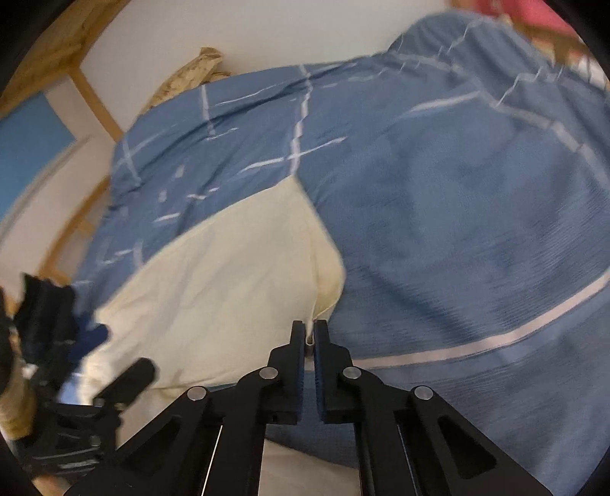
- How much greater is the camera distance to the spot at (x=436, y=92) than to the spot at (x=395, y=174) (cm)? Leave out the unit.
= 6.2
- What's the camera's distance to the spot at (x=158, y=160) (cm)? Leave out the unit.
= 60.3
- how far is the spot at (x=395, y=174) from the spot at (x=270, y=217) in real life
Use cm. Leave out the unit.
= 11.9
